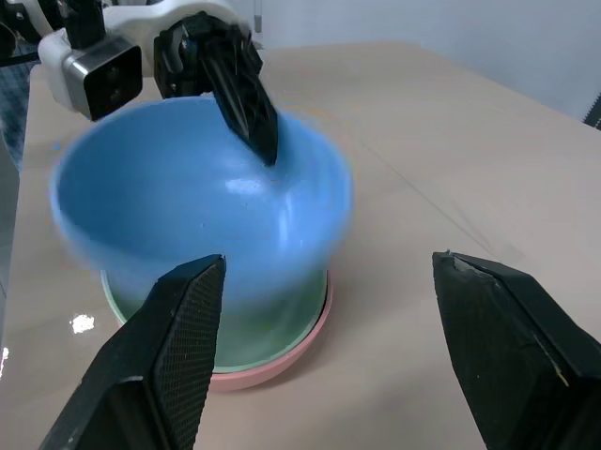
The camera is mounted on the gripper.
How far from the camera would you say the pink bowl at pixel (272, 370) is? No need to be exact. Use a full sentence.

In camera coordinates, the pink bowl at pixel (272, 370) has a depth of 20 centimeters.

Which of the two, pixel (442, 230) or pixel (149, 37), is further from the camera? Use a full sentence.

Of pixel (442, 230) and pixel (149, 37), the one farther from the camera is pixel (442, 230).

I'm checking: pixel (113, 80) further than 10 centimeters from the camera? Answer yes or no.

Yes.

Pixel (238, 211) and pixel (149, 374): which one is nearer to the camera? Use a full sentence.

Pixel (238, 211) and pixel (149, 374) differ in depth, and the closer of them is pixel (149, 374).

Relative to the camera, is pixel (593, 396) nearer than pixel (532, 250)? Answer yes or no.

Yes.

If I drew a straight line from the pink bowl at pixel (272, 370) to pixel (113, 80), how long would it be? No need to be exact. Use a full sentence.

A string stretched from the pink bowl at pixel (272, 370) to pixel (113, 80) would measure 19 centimeters.

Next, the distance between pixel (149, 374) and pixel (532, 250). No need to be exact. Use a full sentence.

Measured point to point, pixel (149, 374) and pixel (532, 250) are 39 centimeters apart.

